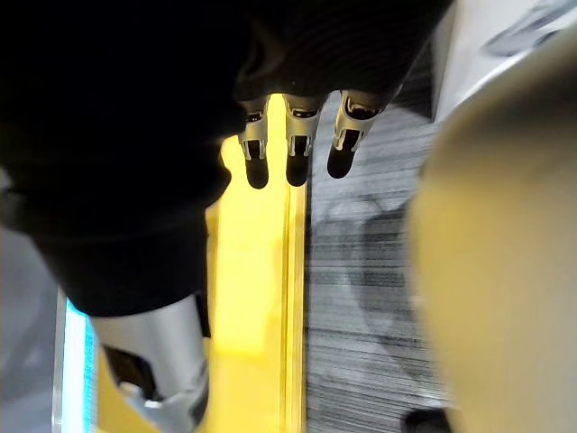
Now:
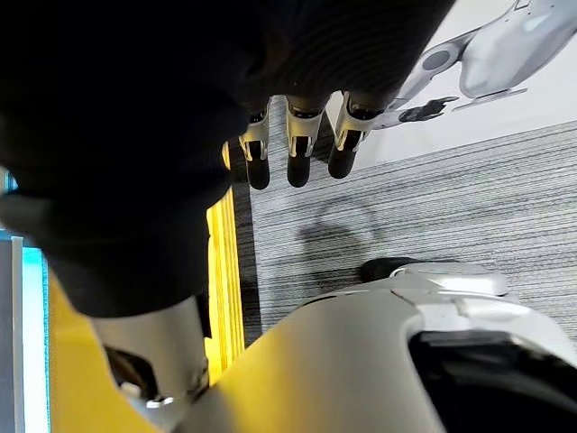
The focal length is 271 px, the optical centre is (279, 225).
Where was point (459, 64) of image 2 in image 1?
out of view
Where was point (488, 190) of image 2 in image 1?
out of view
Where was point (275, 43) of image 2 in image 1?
on the gripper
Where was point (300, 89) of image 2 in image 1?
on the gripper
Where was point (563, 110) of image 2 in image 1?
out of view
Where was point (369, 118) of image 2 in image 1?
on the gripper
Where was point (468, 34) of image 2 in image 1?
out of view
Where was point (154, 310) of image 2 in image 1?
on the gripper
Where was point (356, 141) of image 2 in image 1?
on the gripper
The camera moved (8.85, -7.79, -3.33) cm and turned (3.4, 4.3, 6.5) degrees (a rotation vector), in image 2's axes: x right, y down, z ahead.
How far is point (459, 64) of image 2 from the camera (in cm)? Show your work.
In image 1: out of view, so can't triangulate
Estimated depth ≈ 28.2 cm
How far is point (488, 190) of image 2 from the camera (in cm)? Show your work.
In image 1: out of view, so can't triangulate
Estimated depth ≈ 47.9 cm
